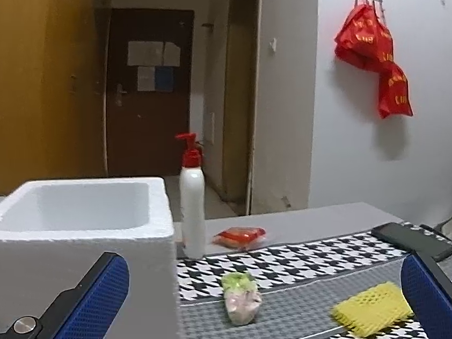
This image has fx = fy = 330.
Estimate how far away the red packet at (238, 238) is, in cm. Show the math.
Actual size ≈ 8.5 cm
Edges: (213, 238), (260, 238)
Size in pixels = 260 - 213 = 47 px
Distance = focal length × actual size / size in pixels = 330 × 8.5 / 47 = 59.7 cm
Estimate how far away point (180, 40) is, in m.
3.767
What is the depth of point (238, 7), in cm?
280.7
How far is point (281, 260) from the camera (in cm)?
51.8
